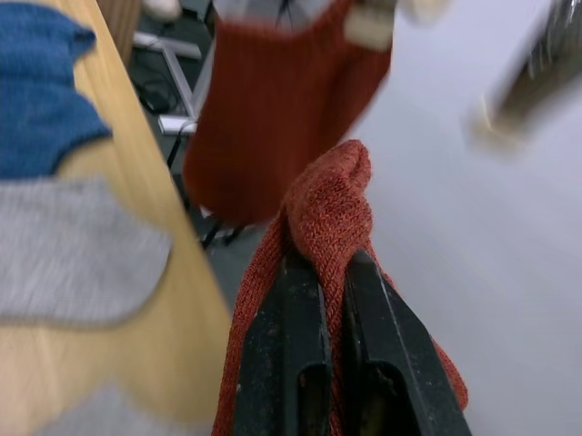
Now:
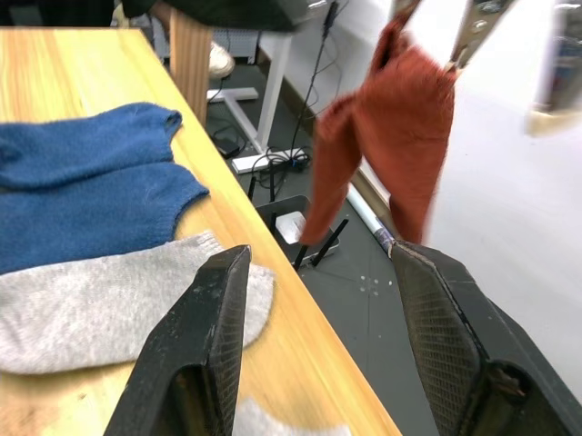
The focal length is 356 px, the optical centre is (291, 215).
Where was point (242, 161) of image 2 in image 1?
[170, 121]
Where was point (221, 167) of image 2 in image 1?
[134, 110]
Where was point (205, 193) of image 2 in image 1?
[107, 135]
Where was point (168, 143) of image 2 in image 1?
[70, 65]
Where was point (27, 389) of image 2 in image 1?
out of view
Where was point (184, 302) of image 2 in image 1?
on the gripper
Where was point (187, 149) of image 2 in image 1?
[96, 80]
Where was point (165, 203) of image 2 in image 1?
[50, 135]
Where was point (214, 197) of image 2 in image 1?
[117, 143]
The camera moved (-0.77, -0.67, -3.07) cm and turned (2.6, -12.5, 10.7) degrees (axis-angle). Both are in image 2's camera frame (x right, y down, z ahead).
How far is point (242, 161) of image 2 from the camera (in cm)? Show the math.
Match in image 1: (170, 121)
Lens distortion: small
Without the rotation = (170, 121) rotated by (-2.6, 12.5, -10.7) degrees = (239, 158)
Parallax in x = 239 - 242 = -3 px, too small to triangulate
Depth ≈ 125.8 cm
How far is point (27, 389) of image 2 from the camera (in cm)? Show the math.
Match in image 1: out of view, so can't triangulate
Depth ≈ 19.9 cm
